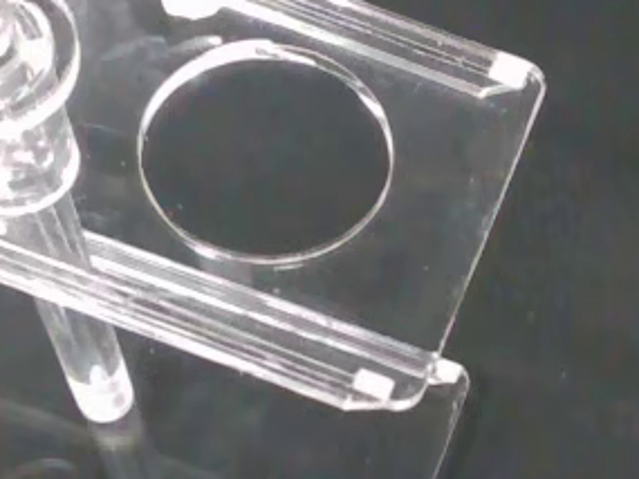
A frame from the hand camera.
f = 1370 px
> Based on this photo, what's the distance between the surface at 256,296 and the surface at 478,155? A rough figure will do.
About 5 cm.
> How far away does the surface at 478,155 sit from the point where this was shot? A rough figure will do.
About 25 cm.
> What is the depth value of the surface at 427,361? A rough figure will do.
About 23 cm.
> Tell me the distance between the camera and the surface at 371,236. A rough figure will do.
About 24 cm.
